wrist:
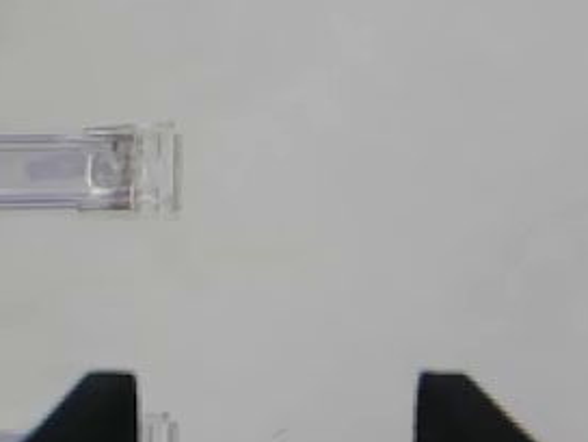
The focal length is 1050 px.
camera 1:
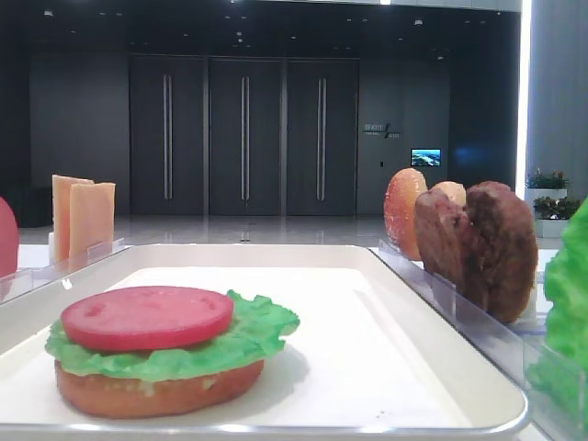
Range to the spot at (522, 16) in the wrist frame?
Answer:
approximately 46.6 cm
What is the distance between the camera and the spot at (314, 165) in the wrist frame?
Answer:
approximately 41.3 cm
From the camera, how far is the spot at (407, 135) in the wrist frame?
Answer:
approximately 42.4 cm
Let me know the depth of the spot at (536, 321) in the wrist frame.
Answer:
approximately 37.5 cm
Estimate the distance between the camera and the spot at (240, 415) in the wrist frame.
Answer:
approximately 35.0 cm
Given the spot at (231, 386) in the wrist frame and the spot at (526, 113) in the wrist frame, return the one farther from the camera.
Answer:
the spot at (526, 113) in the wrist frame
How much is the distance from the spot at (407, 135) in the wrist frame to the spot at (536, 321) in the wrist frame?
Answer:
approximately 9.4 cm
